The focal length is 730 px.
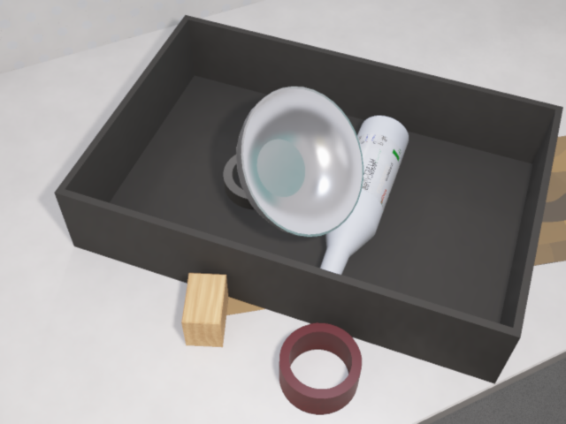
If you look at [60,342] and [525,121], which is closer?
[60,342]

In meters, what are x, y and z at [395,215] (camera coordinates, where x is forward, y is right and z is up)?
(1.073, 0.166, -0.005)

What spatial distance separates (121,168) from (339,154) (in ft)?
1.081

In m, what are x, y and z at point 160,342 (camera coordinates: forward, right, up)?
(0.943, -0.159, -0.169)

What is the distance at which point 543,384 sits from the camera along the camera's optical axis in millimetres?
1864

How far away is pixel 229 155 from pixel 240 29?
0.202 meters

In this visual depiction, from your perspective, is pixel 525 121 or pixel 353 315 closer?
pixel 353 315

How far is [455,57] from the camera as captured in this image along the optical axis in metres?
1.301

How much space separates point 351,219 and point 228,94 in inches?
14.70

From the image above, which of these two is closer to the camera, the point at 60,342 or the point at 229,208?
the point at 60,342

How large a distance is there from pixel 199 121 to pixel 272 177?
0.893 feet

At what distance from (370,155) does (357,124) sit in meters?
0.158

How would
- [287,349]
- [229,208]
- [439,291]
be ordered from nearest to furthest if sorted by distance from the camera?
1. [287,349]
2. [439,291]
3. [229,208]

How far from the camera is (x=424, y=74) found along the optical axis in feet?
3.580

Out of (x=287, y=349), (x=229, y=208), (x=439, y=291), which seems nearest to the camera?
(x=287, y=349)

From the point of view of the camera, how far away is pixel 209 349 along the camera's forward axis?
937 mm

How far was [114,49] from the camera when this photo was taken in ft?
4.282

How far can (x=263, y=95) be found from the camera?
1.229m

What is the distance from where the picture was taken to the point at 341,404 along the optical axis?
87.6cm

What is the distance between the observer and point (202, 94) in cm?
122.8

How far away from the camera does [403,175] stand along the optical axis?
3.680 ft

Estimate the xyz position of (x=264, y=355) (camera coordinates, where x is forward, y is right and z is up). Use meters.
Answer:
(0.933, -0.023, -0.184)

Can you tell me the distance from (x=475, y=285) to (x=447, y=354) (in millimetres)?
139
